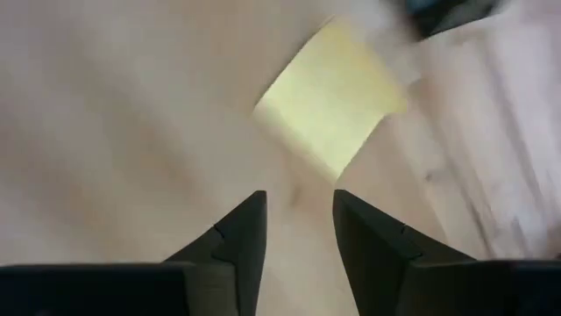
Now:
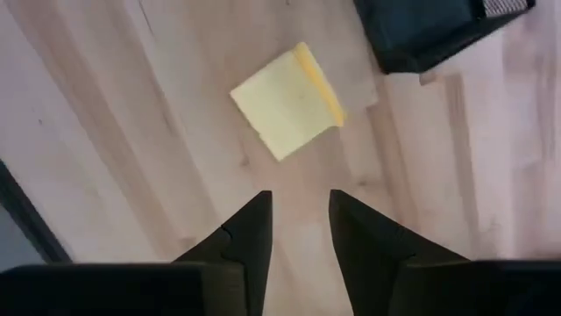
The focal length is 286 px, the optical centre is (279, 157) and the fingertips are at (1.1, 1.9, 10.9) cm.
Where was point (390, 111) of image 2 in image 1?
[436, 82]
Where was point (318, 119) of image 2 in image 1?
[370, 110]
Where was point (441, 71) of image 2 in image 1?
[478, 24]
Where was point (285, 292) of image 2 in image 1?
out of view
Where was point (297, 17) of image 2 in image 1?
out of view
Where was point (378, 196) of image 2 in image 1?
[446, 188]
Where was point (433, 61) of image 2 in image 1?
[470, 13]
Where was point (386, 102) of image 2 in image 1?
[429, 72]
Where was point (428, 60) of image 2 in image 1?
[465, 12]
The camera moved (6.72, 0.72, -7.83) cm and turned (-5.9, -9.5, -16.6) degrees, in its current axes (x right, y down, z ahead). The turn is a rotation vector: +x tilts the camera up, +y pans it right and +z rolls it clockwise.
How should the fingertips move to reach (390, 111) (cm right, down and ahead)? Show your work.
Same point in image 1: (436, 82)
Lens distortion: small
With the camera's turn undone = (436, 82) rotated by (5.9, 9.5, 16.6) degrees = (532, 102)
Shift in x = 532 − 390 = 142 px
Pixels from centre = 532 − 279 = 253 px
Depth = (focal length × move right − pixels from centre × move ahead) / shift = (286 × 6.72 − 253 × (-7.83)) / 142 = (1921.92 − (-1980.99)) / 142 = 3902.91 / 142 = 27.5 cm
Right of the camera = (x − centre x) × depth / focal length = (390 − 279) × 27.5 / 286 = 10.7 cm
Down from the camera = (y − centre y) × depth / focal length = (111 − 157) × 27.5 / 286 = -4.4 cm
From the fingertips = (right, down, depth) − fingertips = (10.7, -4.4, 27.5) − (1.1, 1.9, 10.9) = (9.6, -6.3, 16.6) cm
Between the fingers? no
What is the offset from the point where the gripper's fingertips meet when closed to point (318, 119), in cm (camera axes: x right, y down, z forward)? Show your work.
Same point in image 1: (370, 110)
Lens distortion: small
With the camera's turn undone = (370, 110) rotated by (5.9, 9.5, 16.6) degrees = (443, 113)
Shift in x = 443 − 318 = 125 px
Pixels from centre = 443 − 279 = 164 px
Depth = (focal length × move right − pixels from centre × move ahead) / shift = (286 × 6.72 − 164 × (-7.83)) / 125 = (1921.92 − (-1284.12)) / 125 = 3206.04 / 125 = 25.6 cm
Right of the camera = (x − centre x) × depth / focal length = (318 − 279) × 25.6 / 286 = 3.5 cm
Down from the camera = (y − centre y) × depth / focal length = (119 − 157) × 25.6 / 286 = -3.4 cm
From the fingertips = (right, down, depth) − fingertips = (3.5, -3.4, 25.6) − (1.1, 1.9, 10.9) = (2.4, -5.3, 14.7) cm
Between the fingers? no
